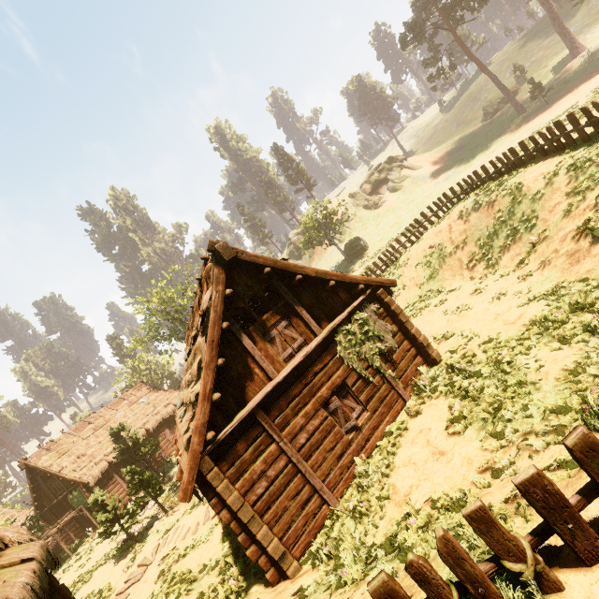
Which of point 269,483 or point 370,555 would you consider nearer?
point 370,555

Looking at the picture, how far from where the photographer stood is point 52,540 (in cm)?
2066

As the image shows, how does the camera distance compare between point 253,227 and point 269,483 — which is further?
point 253,227

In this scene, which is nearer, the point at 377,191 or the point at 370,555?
the point at 370,555

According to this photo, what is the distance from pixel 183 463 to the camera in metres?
8.29

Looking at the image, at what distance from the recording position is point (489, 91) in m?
60.2

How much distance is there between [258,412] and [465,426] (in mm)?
5224

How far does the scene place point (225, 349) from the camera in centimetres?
870

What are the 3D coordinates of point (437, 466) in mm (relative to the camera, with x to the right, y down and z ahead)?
(3219, 3896, 6984)

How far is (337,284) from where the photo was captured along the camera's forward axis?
1088 centimetres

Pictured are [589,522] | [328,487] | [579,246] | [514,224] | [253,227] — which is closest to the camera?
[589,522]

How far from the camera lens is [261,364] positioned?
29.0ft

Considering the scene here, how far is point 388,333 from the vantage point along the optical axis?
10.6 m

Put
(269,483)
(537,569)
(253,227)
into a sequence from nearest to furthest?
(537,569) → (269,483) → (253,227)

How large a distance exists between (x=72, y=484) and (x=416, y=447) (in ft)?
93.5

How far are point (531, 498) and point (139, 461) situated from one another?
94.7 feet

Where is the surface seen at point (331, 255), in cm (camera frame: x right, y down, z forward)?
(588, -809, 5450)

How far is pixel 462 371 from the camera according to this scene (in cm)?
919

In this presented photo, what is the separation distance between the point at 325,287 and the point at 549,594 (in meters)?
8.32

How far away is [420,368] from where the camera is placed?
10375mm

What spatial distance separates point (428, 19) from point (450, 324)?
48272 mm

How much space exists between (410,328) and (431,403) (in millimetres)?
2734

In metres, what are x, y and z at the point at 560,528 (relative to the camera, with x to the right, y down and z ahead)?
(2.55, 2.24, 2.94)
